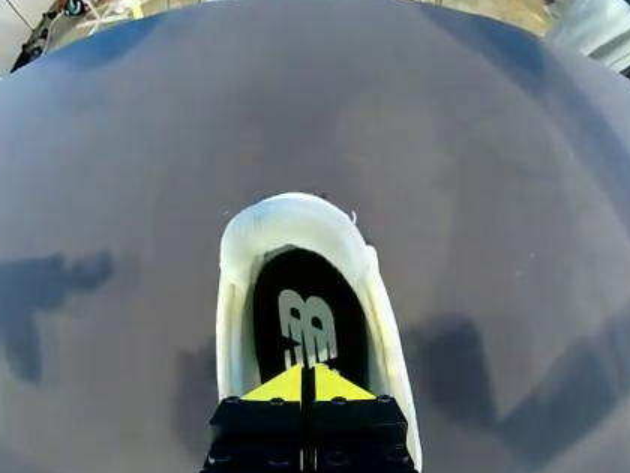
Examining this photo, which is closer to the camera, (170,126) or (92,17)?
(170,126)

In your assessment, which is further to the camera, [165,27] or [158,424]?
[165,27]

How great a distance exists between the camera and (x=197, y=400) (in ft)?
0.61

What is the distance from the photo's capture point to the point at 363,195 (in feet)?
0.71

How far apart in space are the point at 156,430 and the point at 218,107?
0.25m

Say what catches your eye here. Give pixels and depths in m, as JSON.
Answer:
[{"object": "insole", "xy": [309, 313], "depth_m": 0.158}]

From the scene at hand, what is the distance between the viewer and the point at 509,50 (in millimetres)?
254

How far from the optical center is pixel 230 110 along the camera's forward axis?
0.23 meters

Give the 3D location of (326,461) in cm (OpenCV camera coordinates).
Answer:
(0.3, 5.3, 6.1)

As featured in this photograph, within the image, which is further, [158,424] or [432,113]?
[432,113]

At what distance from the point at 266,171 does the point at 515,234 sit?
0.20m

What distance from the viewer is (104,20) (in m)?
1.24

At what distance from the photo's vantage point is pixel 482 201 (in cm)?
21.7

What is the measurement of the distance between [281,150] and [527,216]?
20.1 centimetres

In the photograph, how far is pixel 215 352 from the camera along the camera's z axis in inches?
7.65

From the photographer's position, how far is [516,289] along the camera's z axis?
20.4cm

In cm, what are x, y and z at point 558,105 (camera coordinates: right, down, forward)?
(25.8, -14.0, 24.1)

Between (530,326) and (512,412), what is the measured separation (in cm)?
6.9
